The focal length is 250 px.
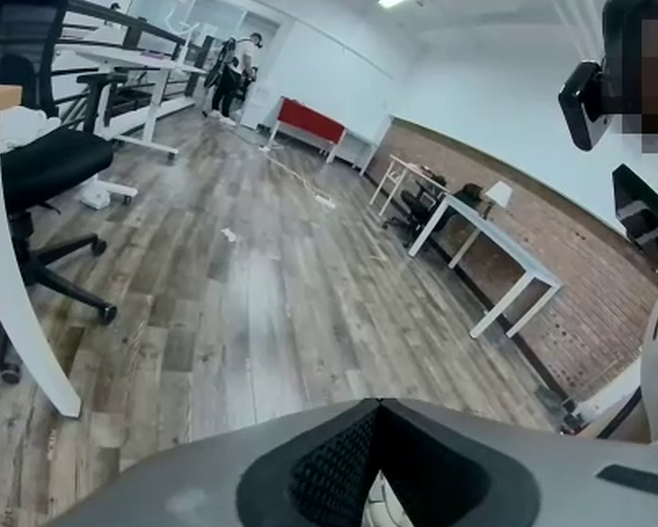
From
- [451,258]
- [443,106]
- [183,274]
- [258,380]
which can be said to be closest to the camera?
[258,380]

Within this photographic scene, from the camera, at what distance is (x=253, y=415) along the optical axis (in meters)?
0.716

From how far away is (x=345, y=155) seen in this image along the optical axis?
198.82 inches

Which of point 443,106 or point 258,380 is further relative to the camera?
point 443,106

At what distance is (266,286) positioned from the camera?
1.240 metres

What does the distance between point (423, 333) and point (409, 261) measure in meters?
1.008

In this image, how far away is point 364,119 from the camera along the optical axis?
4.652m

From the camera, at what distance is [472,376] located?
1288 millimetres

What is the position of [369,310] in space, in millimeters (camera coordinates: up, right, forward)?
(-282, 238, 1431)

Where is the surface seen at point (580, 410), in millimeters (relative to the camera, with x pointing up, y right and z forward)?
(-1168, 1944, 1136)

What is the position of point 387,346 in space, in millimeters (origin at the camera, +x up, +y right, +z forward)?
(-443, 303, 1235)

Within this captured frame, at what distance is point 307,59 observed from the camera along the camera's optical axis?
3792 millimetres

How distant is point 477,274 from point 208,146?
3314mm

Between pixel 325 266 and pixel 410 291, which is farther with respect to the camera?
pixel 410 291

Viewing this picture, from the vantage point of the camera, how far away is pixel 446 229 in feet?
9.820

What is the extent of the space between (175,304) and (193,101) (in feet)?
15.005

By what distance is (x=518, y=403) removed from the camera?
1.198 metres

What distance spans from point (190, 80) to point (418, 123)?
13.134 feet

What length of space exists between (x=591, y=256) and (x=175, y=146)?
3.967 m

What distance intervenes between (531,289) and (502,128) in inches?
78.38

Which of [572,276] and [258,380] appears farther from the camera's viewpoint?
[572,276]

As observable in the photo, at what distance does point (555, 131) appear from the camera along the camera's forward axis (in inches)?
68.61

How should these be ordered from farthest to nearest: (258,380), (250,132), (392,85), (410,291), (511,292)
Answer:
(392,85), (250,132), (410,291), (511,292), (258,380)
